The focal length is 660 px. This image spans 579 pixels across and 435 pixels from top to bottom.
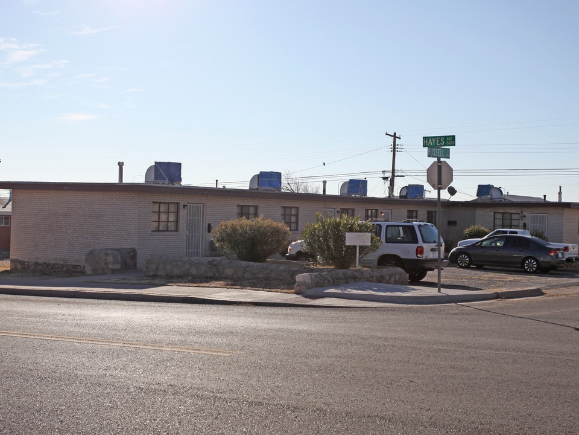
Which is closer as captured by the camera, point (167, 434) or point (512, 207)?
point (167, 434)

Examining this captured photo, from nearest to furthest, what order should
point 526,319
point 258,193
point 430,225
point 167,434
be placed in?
1. point 167,434
2. point 526,319
3. point 430,225
4. point 258,193

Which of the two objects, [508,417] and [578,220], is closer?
[508,417]

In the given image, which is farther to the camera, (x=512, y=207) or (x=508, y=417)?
(x=512, y=207)

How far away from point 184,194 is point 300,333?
14.1 metres

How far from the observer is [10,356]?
7841 mm

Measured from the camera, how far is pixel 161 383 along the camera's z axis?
6.61 metres

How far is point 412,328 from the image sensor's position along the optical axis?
33.8 feet

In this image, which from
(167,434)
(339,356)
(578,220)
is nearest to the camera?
(167,434)

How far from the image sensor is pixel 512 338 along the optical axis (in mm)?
9468

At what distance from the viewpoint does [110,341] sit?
887cm

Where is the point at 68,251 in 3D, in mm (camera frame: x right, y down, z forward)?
(-7455, 1130, 22558)

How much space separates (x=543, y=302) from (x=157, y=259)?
34.8 ft

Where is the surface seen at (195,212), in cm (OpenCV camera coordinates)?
(-342, -19, 2417)

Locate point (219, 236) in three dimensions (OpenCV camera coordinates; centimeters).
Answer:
(-214, 58, 2034)

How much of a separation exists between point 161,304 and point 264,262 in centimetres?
640

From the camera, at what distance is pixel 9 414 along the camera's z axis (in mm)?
5633

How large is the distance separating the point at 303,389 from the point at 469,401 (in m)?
1.54

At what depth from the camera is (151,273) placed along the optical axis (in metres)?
19.5

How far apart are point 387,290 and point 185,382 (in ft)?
30.7

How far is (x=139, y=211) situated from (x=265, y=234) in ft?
14.9

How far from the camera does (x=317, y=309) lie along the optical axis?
13.2m

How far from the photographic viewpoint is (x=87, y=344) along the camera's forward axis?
8.67 metres
